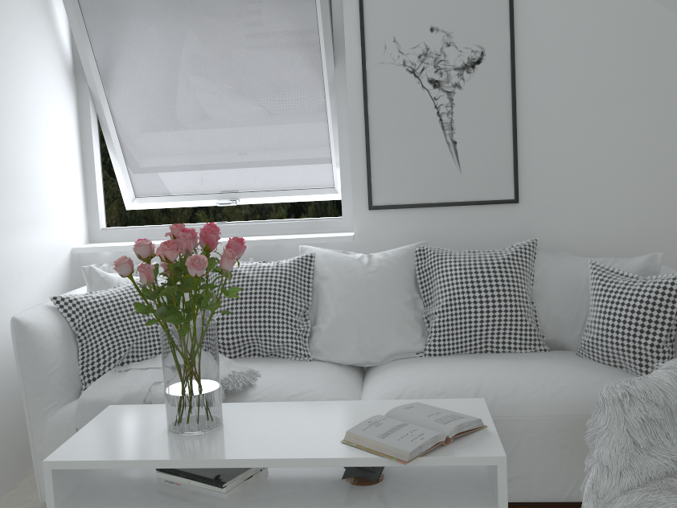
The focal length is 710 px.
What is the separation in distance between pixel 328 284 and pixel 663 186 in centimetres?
166

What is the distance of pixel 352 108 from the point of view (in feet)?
11.3

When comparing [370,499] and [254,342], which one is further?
[254,342]

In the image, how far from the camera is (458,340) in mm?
2923

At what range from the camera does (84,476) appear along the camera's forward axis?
6.82 ft

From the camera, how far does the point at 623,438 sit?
172 centimetres

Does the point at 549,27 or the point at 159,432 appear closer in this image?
the point at 159,432

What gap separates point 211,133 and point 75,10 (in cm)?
90

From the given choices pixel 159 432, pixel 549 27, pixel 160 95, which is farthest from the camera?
pixel 160 95

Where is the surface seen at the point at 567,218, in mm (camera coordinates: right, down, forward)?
(1096, -172, 3438)

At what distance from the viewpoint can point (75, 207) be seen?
3.64 meters

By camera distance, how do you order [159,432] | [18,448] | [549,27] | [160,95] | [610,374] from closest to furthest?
[159,432], [610,374], [18,448], [549,27], [160,95]

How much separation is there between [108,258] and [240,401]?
55.8 inches

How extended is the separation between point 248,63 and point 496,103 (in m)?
1.25

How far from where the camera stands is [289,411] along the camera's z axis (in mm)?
2191

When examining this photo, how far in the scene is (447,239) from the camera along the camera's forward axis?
11.5ft

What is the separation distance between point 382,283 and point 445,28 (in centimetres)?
128

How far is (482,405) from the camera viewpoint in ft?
7.10

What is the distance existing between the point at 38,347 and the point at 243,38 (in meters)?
1.79

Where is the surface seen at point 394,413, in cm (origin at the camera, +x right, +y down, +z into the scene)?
(16, 45, 203)

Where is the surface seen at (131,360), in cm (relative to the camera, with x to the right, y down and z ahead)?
(-86, 44, 295)

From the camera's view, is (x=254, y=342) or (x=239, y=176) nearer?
(x=254, y=342)

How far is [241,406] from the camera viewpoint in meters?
2.26
